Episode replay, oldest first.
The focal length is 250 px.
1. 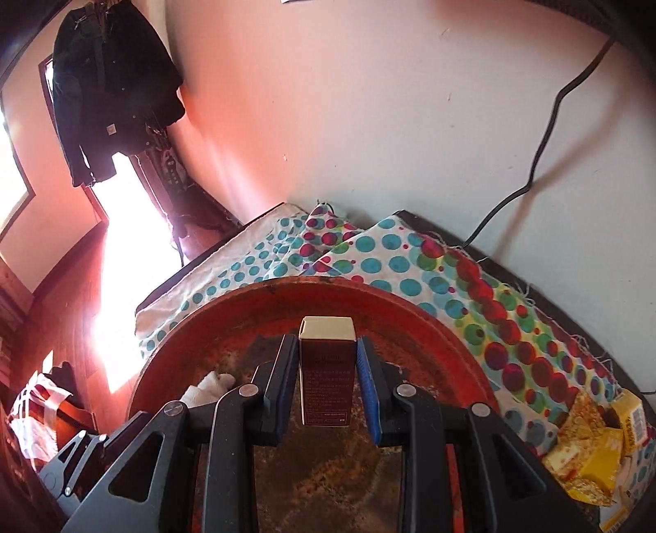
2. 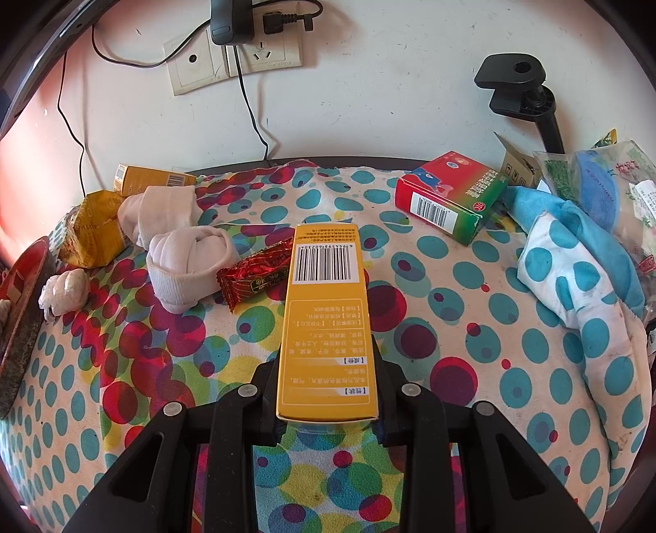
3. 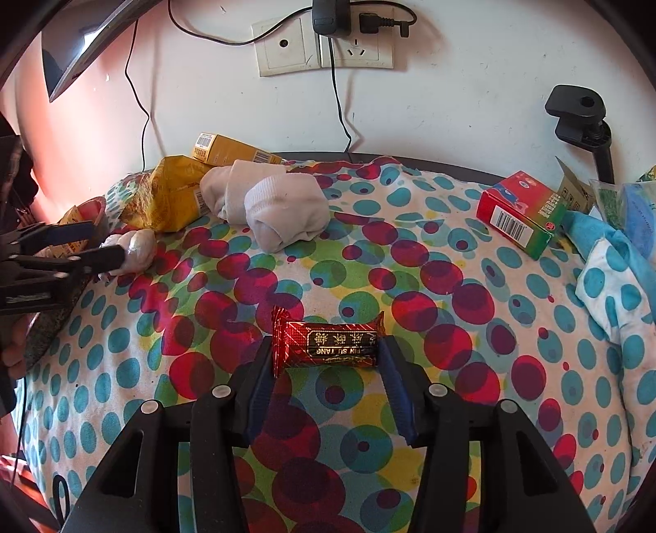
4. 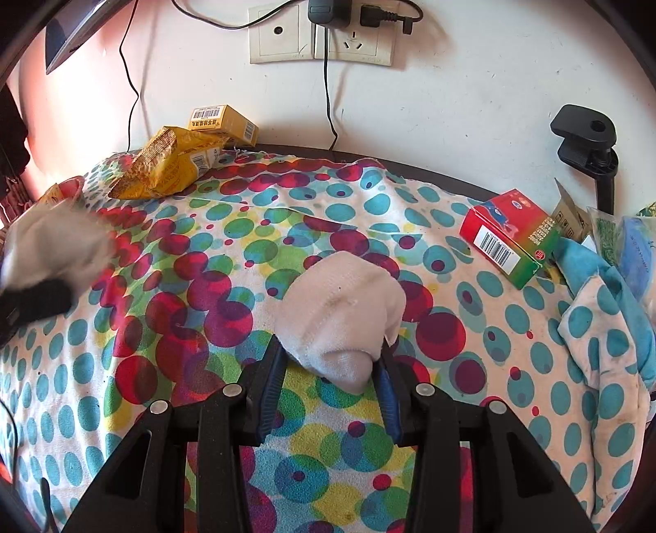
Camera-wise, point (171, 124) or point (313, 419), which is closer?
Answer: point (313, 419)
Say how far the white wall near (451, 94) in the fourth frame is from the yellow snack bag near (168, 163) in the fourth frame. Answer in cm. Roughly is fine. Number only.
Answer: 29
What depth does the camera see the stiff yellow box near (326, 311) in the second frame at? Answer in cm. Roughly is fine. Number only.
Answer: 9
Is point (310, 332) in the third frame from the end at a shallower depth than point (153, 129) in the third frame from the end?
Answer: yes
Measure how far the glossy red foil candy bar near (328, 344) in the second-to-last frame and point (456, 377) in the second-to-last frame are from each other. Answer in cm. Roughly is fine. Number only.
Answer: 7
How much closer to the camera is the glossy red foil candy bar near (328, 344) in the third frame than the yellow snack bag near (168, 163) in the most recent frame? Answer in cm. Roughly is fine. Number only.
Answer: 7
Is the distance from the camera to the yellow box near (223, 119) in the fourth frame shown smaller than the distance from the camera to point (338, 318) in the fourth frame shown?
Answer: no
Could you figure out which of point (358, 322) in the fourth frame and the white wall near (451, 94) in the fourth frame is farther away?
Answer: white wall near (451, 94) in the fourth frame
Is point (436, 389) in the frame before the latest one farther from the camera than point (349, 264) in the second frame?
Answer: no
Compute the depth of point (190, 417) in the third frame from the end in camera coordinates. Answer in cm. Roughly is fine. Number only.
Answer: 6
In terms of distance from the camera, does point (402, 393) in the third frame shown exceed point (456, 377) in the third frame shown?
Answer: no
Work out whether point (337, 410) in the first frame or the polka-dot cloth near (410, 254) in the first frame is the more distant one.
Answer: polka-dot cloth near (410, 254) in the first frame
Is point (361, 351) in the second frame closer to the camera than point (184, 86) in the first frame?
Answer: yes
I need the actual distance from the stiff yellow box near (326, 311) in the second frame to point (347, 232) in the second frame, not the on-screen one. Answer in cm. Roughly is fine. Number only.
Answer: 4
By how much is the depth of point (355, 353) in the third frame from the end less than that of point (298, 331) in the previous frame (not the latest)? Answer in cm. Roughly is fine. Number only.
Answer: 3
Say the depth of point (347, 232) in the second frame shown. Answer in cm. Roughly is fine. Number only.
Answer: 12
